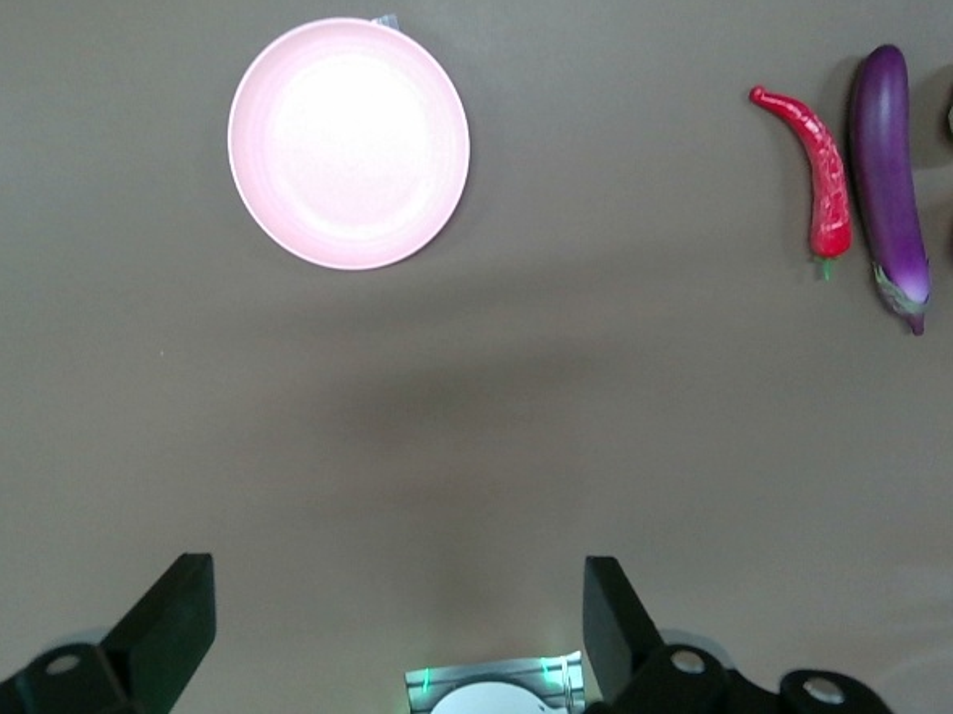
What left-right shift would put the TCP in line with the pink plate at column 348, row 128? Round it.
=> The left/right gap between the gripper fingers and the pink plate measures 3 inches left.
how far do I still have to push forward to be even with the pink plate
Round it.
=> To be level with the pink plate, the gripper must still advance 15 inches.
Please tell me if, in the camera image, the end effector must shift up or down to be aimed at the pink plate.
=> Per the wrist feed, pointing the jaws at the pink plate needs a move up.
